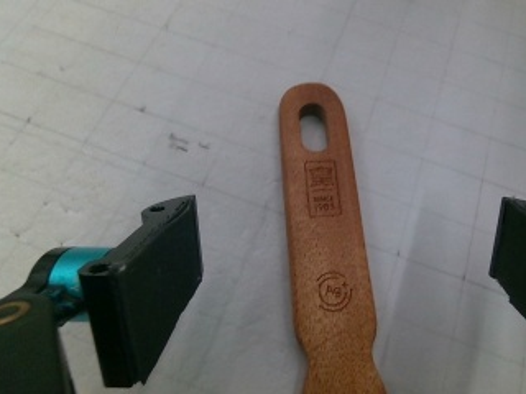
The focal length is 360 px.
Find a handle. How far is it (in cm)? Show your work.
Location: (331, 281)
Opposite edges: (288, 244), (362, 236)
Span in pixels = √((362 - 288)² + (244 - 236)²) = 74 px
Physical span ≈ 2.4 cm
Depth = focal length · physical span / span in pixels = 360 · 2.4 / 74 = 11.7 cm
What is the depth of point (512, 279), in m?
0.089
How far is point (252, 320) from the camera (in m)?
0.113
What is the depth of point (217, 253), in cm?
11.9
